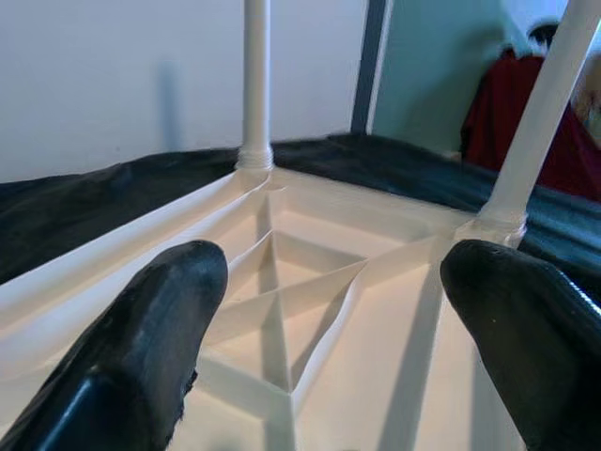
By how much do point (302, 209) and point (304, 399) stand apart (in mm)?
262

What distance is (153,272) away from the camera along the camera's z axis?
74mm

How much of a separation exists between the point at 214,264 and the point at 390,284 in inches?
9.33

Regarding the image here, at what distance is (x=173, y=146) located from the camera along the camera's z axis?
27.20 inches

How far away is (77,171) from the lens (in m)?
0.59

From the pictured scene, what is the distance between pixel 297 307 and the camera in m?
0.27

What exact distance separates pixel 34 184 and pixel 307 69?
0.59 metres

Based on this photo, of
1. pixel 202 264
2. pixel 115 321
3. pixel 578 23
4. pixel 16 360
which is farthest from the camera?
pixel 578 23

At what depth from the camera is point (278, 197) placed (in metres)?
0.44

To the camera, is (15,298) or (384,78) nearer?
(15,298)

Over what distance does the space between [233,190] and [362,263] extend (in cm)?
19.6

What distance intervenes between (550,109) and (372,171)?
33.2 cm

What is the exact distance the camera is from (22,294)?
25.0 cm

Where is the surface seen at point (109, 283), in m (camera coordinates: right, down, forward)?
(-0.137, 0.041, 0.270)

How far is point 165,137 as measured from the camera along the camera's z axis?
0.68 m

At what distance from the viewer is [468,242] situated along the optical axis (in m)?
0.10

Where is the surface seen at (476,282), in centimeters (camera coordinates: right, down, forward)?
(4.0, 1.3, 8.8)

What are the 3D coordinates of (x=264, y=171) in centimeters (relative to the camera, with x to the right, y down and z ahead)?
(-4.7, -6.6, 46.8)

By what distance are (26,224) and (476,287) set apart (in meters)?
0.44

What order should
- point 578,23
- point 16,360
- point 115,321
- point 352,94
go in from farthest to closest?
1. point 352,94
2. point 578,23
3. point 16,360
4. point 115,321

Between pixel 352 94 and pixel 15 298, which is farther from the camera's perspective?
pixel 352 94

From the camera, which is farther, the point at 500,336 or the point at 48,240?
the point at 48,240

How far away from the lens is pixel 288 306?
0.879 ft
